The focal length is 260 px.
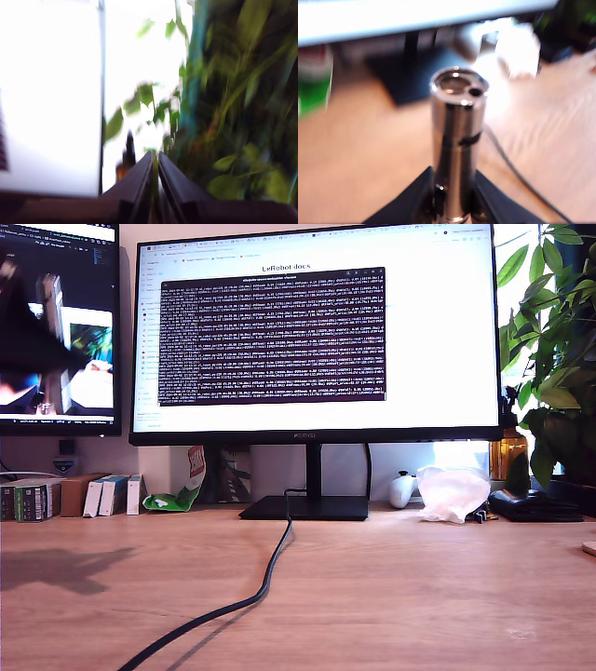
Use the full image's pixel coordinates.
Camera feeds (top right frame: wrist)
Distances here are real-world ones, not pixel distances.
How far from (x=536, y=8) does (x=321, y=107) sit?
0.434m

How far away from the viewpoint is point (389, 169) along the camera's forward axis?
336mm

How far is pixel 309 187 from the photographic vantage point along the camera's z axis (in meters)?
0.305

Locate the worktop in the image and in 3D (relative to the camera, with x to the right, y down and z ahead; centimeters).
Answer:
[342,172], at (-13.4, 7.7, 32.7)

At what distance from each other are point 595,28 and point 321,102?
0.694 meters

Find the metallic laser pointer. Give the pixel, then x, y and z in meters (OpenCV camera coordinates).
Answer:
[457,149], at (0.003, 0.012, 0.081)

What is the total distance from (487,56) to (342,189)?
16.99 inches

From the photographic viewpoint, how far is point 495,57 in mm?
606

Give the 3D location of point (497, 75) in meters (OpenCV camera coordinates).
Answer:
(0.106, -0.076, 0.545)

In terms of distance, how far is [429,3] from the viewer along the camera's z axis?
38.6cm

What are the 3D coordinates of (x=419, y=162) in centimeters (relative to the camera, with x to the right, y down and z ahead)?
(-3.8, 6.9, 35.0)

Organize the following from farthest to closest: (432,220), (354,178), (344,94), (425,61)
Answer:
(425,61) > (344,94) > (354,178) > (432,220)

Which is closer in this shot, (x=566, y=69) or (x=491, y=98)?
(x=491, y=98)

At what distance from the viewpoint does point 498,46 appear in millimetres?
554

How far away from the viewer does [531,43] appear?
0.575 m

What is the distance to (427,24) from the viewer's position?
1.326 feet

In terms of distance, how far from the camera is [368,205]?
29.6 cm

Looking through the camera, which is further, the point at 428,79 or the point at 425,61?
the point at 425,61

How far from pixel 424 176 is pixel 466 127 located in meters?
0.050
